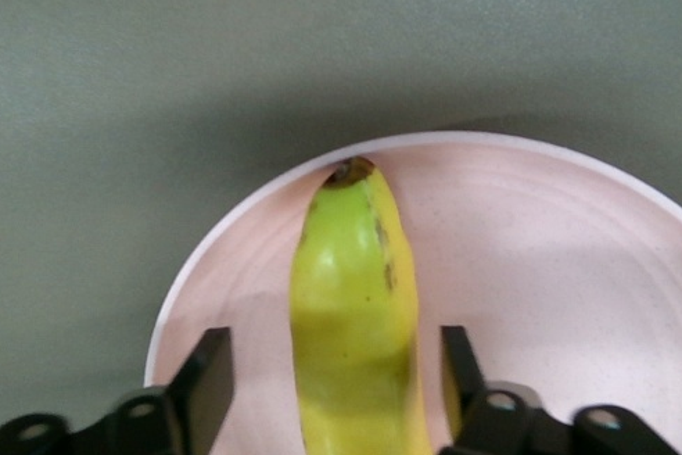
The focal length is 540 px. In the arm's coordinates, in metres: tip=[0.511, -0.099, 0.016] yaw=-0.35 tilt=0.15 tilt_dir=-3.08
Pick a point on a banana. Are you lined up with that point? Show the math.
Banana: pixel (355, 340)
Spot straight below the gripper: (335, 350)
Gap right in the image ≈ 0.009 m
Gap up in the image ≈ 0.014 m
Image right, in the arm's axes = (cos(yaw), sin(yaw)) = (cos(-0.35), sin(-0.35)) = (0.939, -0.343)
Image up, in the arm's axes = (-sin(yaw), cos(yaw)) = (0.343, 0.939)
Move = gap right × image right + gap up × image up = 0.009 × (0.939, -0.343) + 0.014 × (0.343, 0.939) = (0.013, 0.010) m
Goal = tip + move = (0.511, -0.099) + (0.013, 0.010) = (0.524, -0.089) m
Distance to move = √(0.013² + 0.010²) = 0.016 m
Lined up (within 0.02 m)? 0.016 < 0.02, so yes
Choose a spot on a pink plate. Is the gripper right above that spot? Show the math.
Pink plate: pixel (589, 278)
Spot straight below the gripper: (335, 350)
Gap right in the image ≈ 0.077 m
Gap up in the image ≈ 0.020 m
Image right, in the arm's axes = (cos(yaw), sin(yaw)) = (cos(-0.35), sin(-0.35)) = (0.939, -0.343)
Image up, in the arm's axes = (-sin(yaw), cos(yaw)) = (0.343, 0.939)
Move = gap right × image right + gap up × image up = 0.077 × (0.939, -0.343) + 0.020 × (0.343, 0.939) = (0.079, -0.008) m
Goal = tip + move = (0.511, -0.099) + (0.079, -0.008) = (0.590, -0.107) m
Distance to move = √(0.079² + (-0.008)²) = 0.079 m
Lined up (within 0.02 m)? 0.079 ≥ 0.02, so no
